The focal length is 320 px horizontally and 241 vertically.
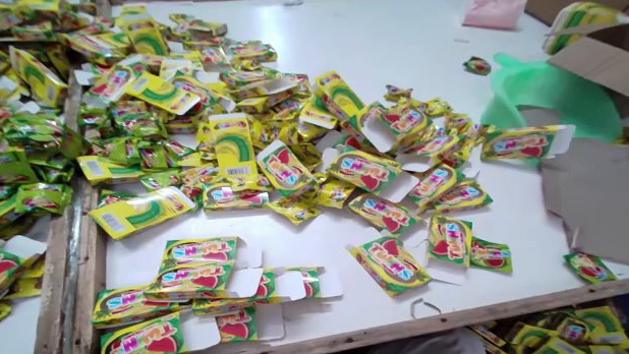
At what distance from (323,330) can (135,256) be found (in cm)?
27.6

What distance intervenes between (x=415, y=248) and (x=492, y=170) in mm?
257

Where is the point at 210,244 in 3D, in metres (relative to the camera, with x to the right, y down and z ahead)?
(-0.133, 0.112, 0.383)

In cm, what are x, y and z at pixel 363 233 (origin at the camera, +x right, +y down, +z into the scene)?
(7.0, 10.6, 44.7)

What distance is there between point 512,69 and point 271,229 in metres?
0.561

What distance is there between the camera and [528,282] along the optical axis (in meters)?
0.414

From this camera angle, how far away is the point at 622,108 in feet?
2.185

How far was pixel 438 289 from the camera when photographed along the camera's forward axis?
15.18 inches

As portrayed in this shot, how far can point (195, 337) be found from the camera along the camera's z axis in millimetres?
278

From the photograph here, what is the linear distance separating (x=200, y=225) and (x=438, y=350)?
434 mm

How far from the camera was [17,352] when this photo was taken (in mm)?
265

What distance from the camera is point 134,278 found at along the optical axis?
357 millimetres

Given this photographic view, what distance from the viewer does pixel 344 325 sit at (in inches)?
13.04

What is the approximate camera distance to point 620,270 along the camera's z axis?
44.3 centimetres

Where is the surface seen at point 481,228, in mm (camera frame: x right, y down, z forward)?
(251, 106, 487)

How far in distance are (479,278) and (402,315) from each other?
0.428 feet

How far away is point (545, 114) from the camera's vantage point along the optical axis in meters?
0.732

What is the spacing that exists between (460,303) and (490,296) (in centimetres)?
4.7
